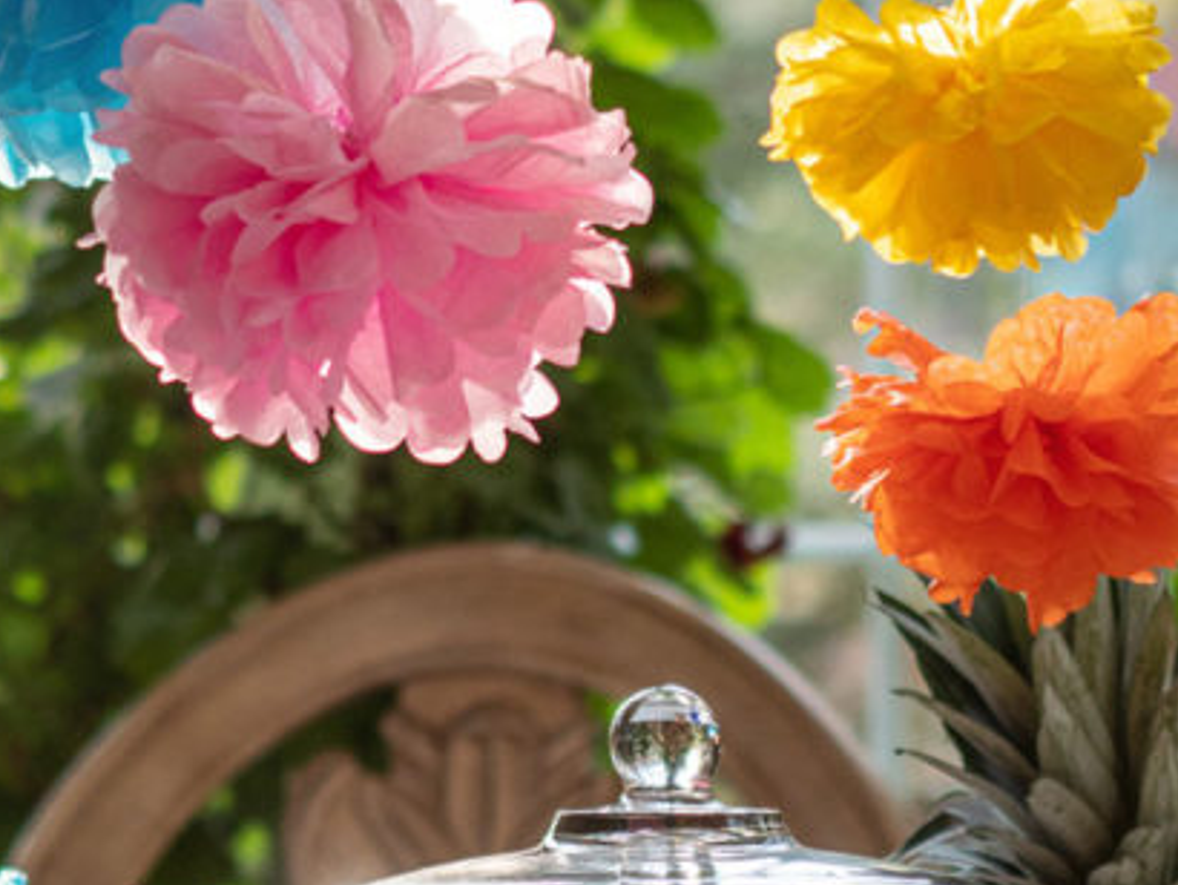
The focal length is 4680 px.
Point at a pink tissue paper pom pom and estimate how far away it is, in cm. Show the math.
Pixel: (366, 202)
Edges: (101, 133), (624, 265)
Apparent size = sqrt((624 - 101)^2 + (265 - 133)^2) = 539 px
Physical size: about 19.4 cm
Distance from the camera = focal length * physical size / apparent size = 4680 * 19.4 / 539 = 168.4 cm
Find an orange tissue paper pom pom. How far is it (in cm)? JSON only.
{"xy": [1035, 449], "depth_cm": 177.0}
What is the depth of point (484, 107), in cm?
168.1
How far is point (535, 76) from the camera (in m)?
1.690
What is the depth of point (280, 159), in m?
1.666
